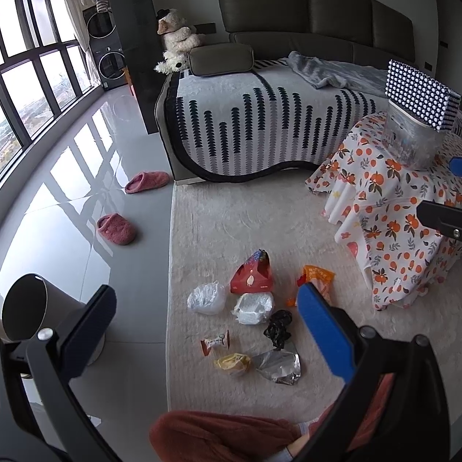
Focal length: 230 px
Measured from the camera, the farther of the patterned blanket seen at <260, 115> and the grey cylindrical bin seen at <26, 308> is the patterned blanket.
Relative to the camera, the red carton seen at <252, 275> sits at a depth of 24.5 in.
Relative to the camera, the yellow wrapper seen at <232, 364> sits at a depth of 19.5 in.
Edge to edge, the white plastic bag seen at <207, 297> spans 4.4 in.
Given the white plastic bag seen at <207, 297> and the black bag seen at <278, 329>, the farther one from the lens is the white plastic bag.
